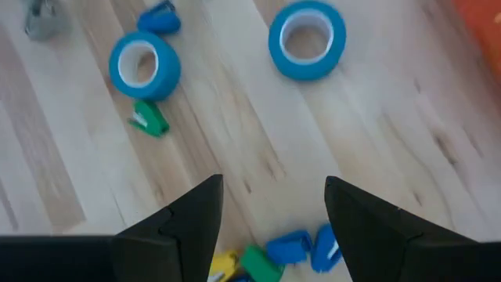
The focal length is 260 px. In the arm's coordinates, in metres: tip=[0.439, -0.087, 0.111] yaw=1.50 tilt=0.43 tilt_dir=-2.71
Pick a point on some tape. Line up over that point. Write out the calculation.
Tape: at (308, 39)
Where the gripper would land: (291, 165)
Error right in the image ≈ 0.014 m
Error up in the image ≈ 0.111 m
Image right, in the arm's axes = (cos(yaw), sin(yaw)) = (cos(1.50), sin(1.50)) = (0.071, 0.997)
Image up, in the arm's axes = (-sin(yaw), cos(yaw)) = (-0.997, 0.071)
Move = error right × image right + error up × image up = 0.014 × (0.071, 0.997) + 0.111 × (-0.997, 0.071) = (-0.110, 0.022) m
New position = tip + move = (0.439, -0.087) + (-0.110, 0.022) = (0.329, -0.065) m
Length of the move = √((-0.110)² + 0.022²) = 0.112 m
Already lined up (within 0.02 m)? 0.112 ≥ 0.02, so no
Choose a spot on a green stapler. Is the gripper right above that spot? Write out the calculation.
Green stapler: at (149, 120)
Where the gripper would land: (291, 165)
Error right in the image ≈ -0.133 m
Error up in the image ≈ 0.042 m
Image right, in the arm's axes = (cos(yaw), sin(yaw)) = (cos(1.50), sin(1.50)) = (0.071, 0.997)
Image up, in the arm's axes = (-sin(yaw), cos(yaw)) = (-0.997, 0.071)
Move = error right × image right + error up × image up = -0.133 × (0.071, 0.997) + 0.042 × (-0.997, 0.071) = (-0.051, -0.130) m
New position = tip + move = (0.439, -0.087) + (-0.051, -0.130) = (0.388, -0.217) m
Length of the move = √((-0.051)² + (-0.130)²) = 0.140 m
Lined up (within 0.02 m)? 0.140 ≥ 0.02, so no
